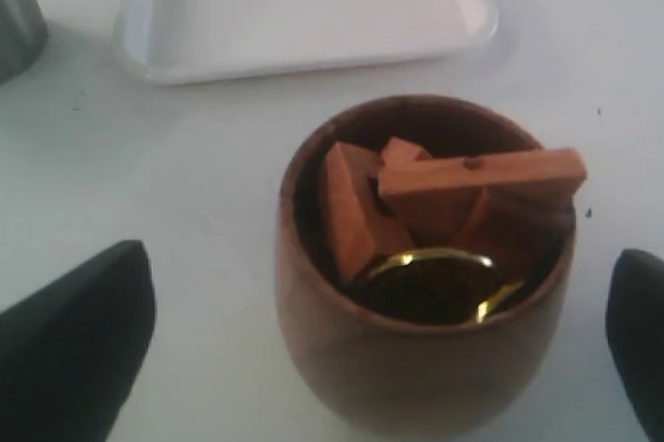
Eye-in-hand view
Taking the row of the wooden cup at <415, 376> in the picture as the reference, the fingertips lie above it.
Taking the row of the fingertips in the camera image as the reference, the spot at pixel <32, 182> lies above it.
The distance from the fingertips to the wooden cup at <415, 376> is 14 millimetres.
